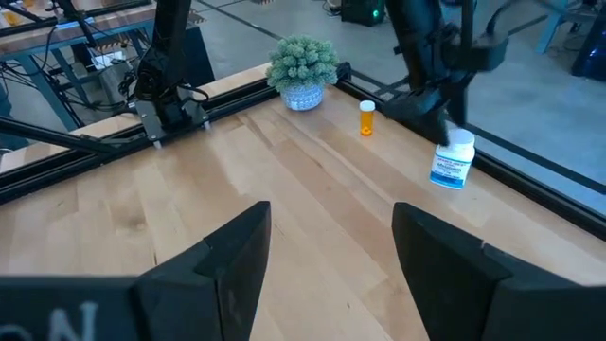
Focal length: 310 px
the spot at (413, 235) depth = 3.5 in
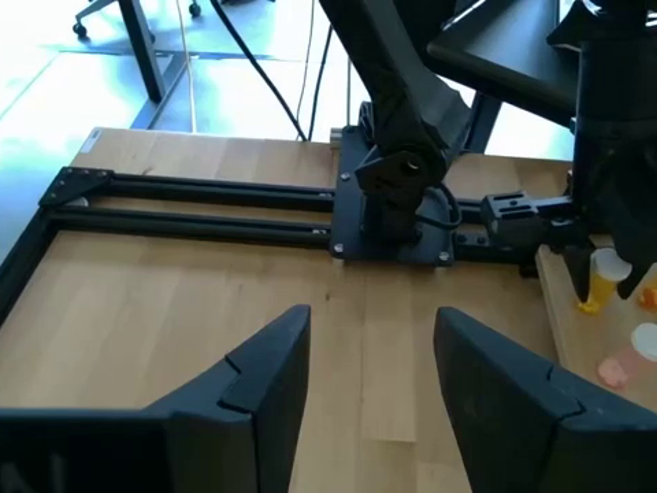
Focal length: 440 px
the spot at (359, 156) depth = 20.9 in
